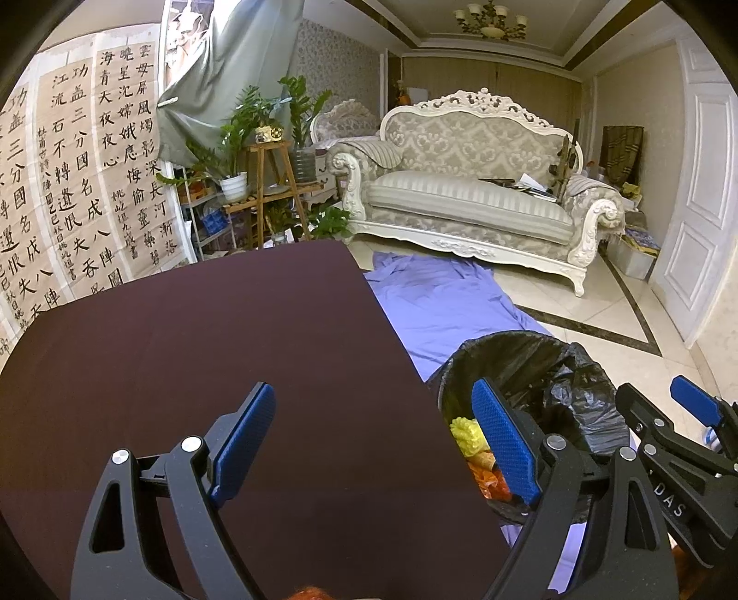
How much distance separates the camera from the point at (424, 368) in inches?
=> 41
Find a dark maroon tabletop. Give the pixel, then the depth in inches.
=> (185, 333), 11 inches
